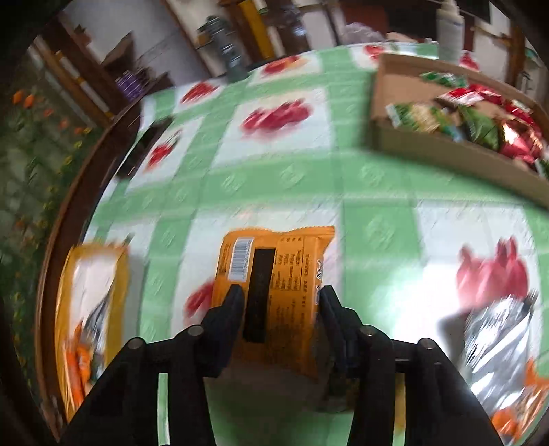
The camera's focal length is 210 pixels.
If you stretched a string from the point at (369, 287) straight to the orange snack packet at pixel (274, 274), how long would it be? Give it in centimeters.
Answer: Around 6.0 centimetres.
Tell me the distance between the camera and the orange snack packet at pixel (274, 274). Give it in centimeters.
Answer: Depth: 12.3 centimetres.
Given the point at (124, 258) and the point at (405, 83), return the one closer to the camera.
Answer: I'd say the point at (124, 258).
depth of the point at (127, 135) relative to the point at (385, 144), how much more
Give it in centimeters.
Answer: 78.1 centimetres farther.
